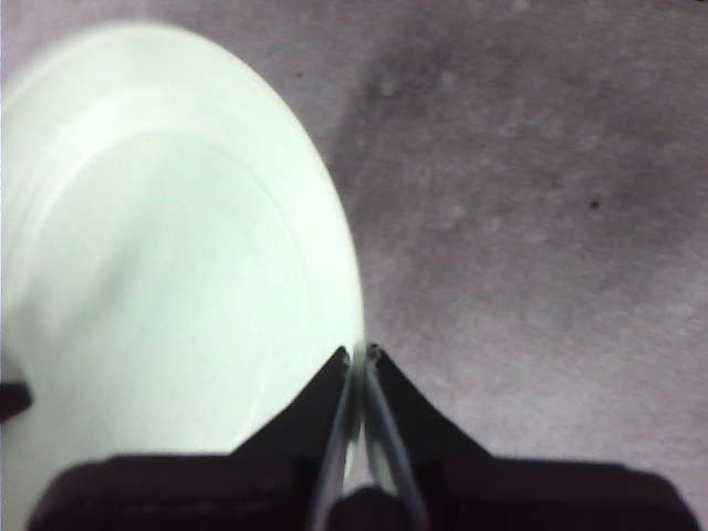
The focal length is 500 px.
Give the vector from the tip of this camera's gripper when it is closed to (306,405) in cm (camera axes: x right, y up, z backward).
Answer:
(-1.1, -0.2, 3.7)

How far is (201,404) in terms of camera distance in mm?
168

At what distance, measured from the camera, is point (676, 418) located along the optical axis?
0.863 feet

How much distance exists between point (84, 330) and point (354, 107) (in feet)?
0.73

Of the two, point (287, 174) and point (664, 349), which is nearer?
point (287, 174)

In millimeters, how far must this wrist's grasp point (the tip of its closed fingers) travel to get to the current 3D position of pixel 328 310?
20

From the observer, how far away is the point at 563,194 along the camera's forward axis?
0.927 feet

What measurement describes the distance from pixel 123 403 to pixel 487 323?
0.21 metres

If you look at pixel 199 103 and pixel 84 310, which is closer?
pixel 199 103

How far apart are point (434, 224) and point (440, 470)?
26.3 cm

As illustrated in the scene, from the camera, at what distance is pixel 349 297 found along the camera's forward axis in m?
0.14

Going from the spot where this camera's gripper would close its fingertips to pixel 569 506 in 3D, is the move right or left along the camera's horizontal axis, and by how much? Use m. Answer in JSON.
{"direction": "right", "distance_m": 0.022}

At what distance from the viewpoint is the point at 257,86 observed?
150 mm

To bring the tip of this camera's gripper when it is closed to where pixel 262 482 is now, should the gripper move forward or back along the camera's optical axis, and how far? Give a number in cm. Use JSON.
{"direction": "back", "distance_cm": 7.9}

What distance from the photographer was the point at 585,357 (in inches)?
11.09

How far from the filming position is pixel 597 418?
0.28 meters

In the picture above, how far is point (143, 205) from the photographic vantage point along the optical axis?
0.571 feet

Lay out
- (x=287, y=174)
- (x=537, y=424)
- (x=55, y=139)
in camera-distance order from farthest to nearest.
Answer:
(x=537, y=424) → (x=55, y=139) → (x=287, y=174)

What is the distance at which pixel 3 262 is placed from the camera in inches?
7.44

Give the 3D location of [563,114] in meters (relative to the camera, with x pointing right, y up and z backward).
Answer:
(0.112, 0.084, -0.281)

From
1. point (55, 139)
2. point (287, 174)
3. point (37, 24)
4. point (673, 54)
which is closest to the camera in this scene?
point (287, 174)

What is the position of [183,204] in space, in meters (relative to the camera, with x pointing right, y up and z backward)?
(-0.061, 0.020, -0.168)

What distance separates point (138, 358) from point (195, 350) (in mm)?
24

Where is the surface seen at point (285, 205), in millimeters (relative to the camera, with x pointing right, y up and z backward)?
(-24, 18, -153)

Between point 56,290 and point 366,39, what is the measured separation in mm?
245

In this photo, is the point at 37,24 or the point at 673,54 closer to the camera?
the point at 673,54

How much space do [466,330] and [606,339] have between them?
0.08m
